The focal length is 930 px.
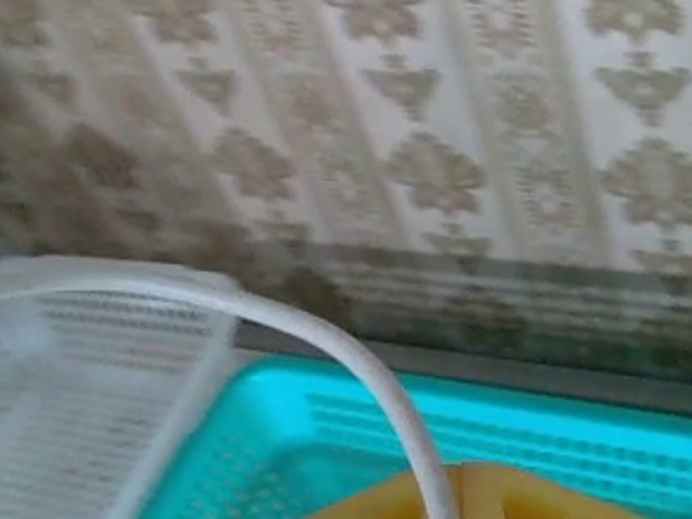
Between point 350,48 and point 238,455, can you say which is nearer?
point 350,48

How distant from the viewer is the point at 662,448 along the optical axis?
469 millimetres

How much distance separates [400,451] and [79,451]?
0.28 meters

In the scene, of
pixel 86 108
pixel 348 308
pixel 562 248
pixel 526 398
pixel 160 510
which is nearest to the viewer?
pixel 526 398

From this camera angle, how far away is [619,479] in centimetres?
49.9

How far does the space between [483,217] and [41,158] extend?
0.37 m

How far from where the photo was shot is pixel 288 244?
2.308ft

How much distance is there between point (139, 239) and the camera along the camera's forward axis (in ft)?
2.59

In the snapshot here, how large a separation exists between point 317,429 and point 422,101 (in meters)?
0.22

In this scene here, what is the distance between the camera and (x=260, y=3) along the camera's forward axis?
1.743ft

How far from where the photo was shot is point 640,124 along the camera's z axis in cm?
48.0

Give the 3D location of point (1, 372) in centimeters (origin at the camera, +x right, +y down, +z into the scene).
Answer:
(-27.0, 8.7, 77.8)

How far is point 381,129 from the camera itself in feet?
1.87

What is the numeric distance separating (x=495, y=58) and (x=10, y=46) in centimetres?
36.3

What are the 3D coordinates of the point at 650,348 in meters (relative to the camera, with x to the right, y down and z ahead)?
(0.205, 0.060, 0.616)

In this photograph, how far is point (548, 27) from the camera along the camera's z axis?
458 millimetres

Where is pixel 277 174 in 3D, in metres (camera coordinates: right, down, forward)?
(-0.046, -0.059, 0.646)

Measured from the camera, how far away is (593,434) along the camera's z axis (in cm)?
48.7

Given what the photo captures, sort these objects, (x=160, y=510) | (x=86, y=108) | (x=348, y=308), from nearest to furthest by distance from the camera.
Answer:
(x=160, y=510), (x=86, y=108), (x=348, y=308)

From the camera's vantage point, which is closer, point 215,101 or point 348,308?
point 215,101

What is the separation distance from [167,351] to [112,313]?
0.05m

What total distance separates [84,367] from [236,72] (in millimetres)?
318

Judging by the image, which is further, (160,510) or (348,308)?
(348,308)
